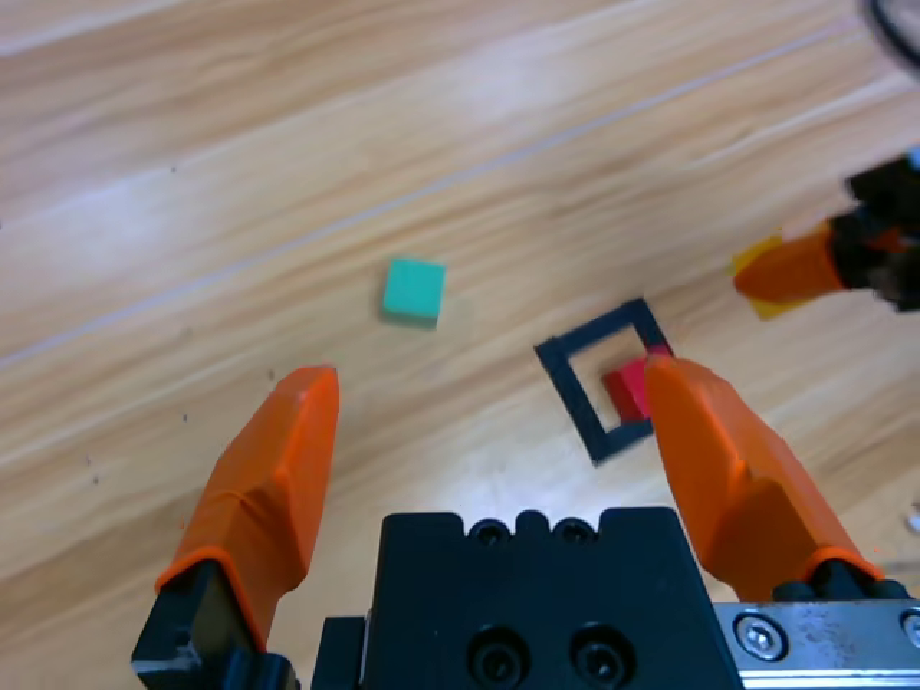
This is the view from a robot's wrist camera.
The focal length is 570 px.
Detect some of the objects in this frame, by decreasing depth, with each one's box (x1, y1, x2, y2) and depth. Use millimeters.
- black square frame: [535, 298, 673, 466], 444 mm
- red cube: [602, 346, 671, 423], 421 mm
- green cube: [382, 259, 446, 328], 402 mm

